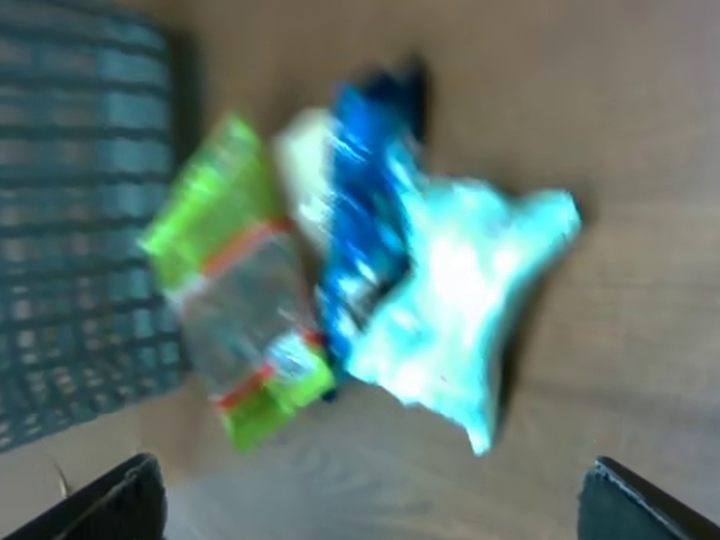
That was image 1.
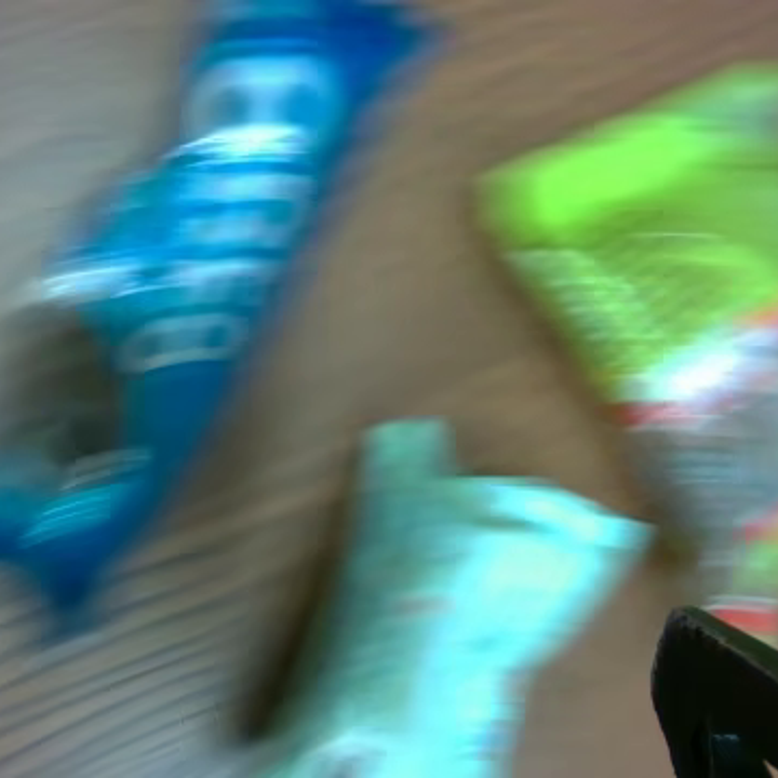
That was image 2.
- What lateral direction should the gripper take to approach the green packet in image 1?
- left
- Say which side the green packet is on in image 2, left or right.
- right
